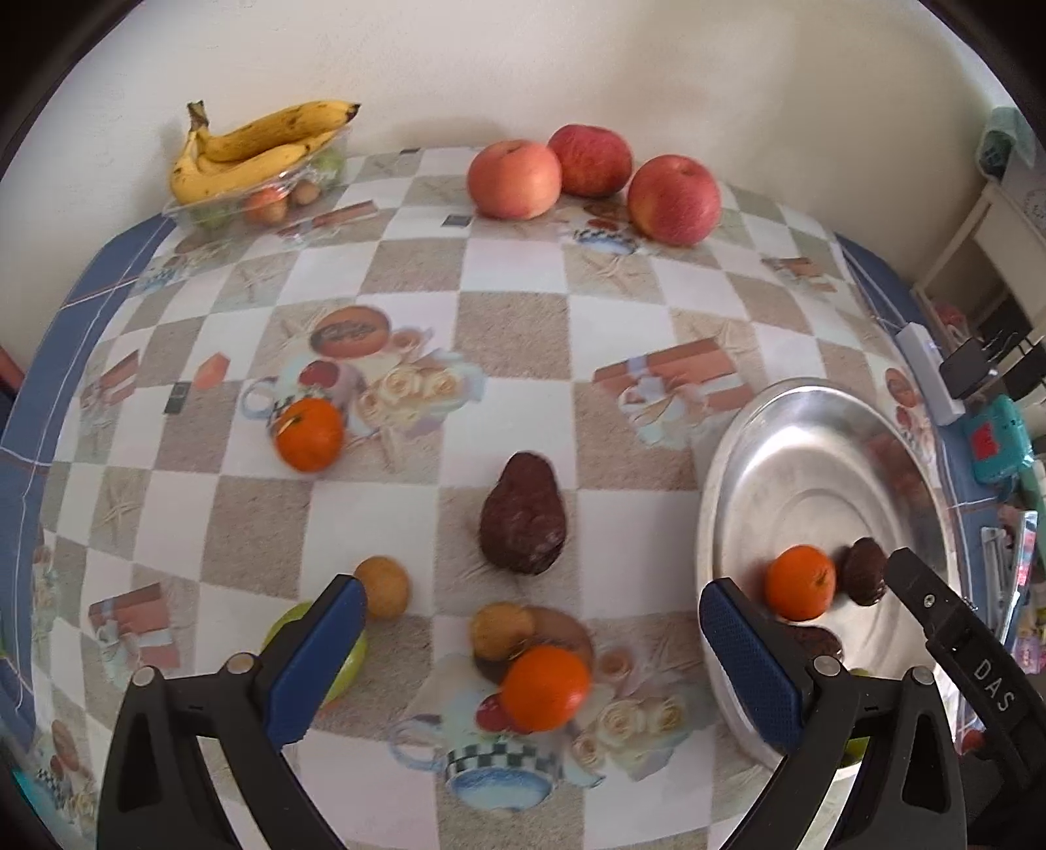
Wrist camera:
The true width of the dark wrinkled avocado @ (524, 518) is 3.4cm.
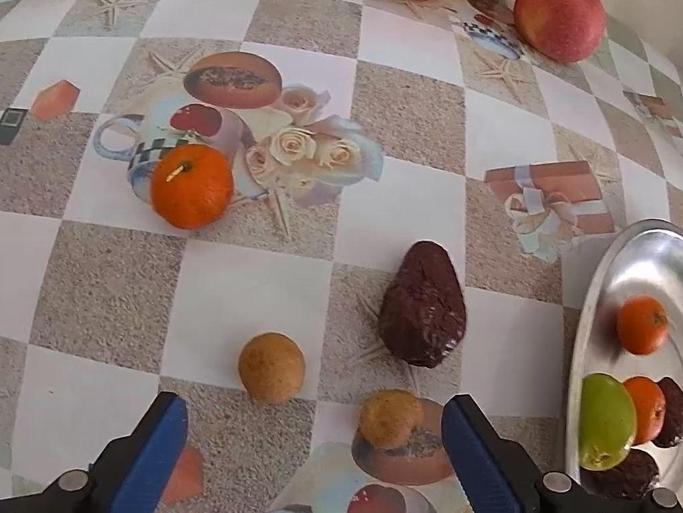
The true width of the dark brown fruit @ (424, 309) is 3.5cm.
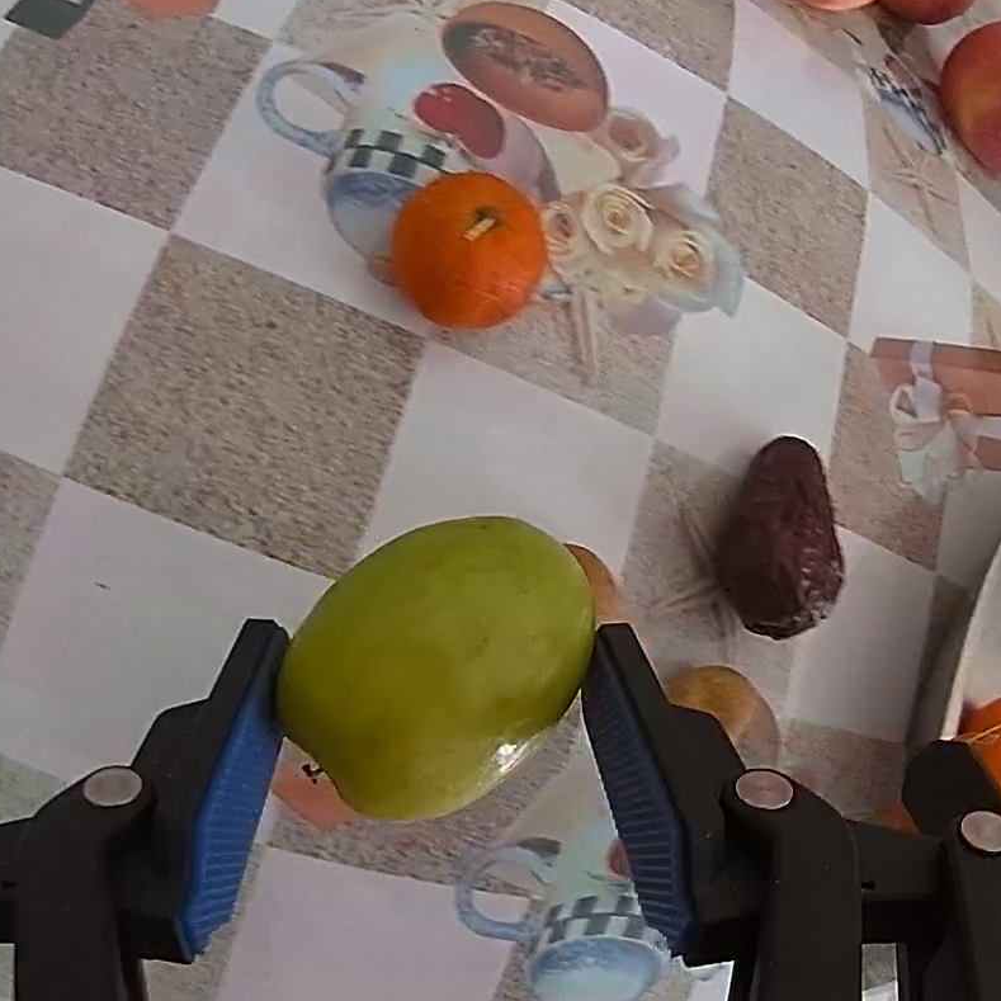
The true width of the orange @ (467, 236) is 3.4cm.
